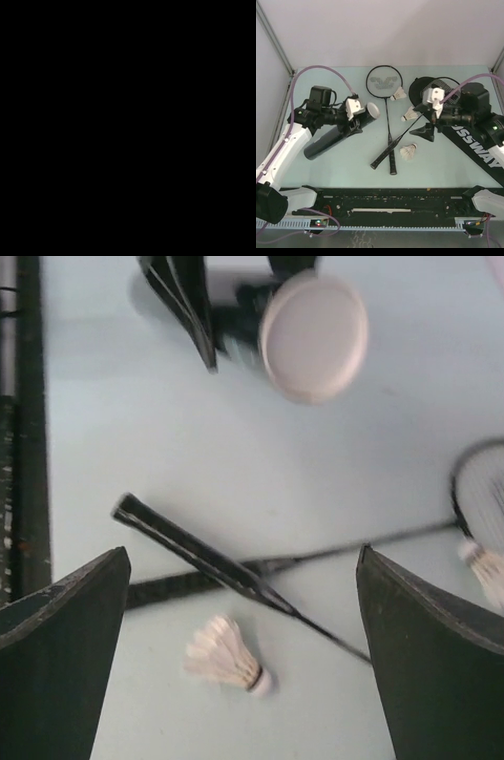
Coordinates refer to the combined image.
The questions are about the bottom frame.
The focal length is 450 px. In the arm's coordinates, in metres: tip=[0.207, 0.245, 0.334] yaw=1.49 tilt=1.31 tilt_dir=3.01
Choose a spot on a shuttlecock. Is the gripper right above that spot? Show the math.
Shuttlecock: pixel (226, 655)
Going straight down, the gripper lands at: (183, 655)
Gap right in the picture ≈ 0.040 m
Gap up in the picture ≈ -0.001 m
Picture right, in the arm's axes = (cos(yaw), sin(yaw)) = (cos(1.49), sin(1.49)) = (0.081, 0.997)
Picture up, in the arm's axes = (-sin(yaw), cos(yaw)) = (-0.997, 0.081)
Move = gap right × picture right + gap up × picture up = 0.040 × (0.081, 0.997) + (-0.001) × (-0.997, 0.081) = (0.004, 0.040) m
New position = tip + move = (0.207, 0.245) + (0.004, 0.040) = (0.211, 0.285) m
Distance to move = √(0.004² + 0.040²) = 0.040 m
Lined up (within 0.02 m)? 0.040 ≥ 0.02, so no
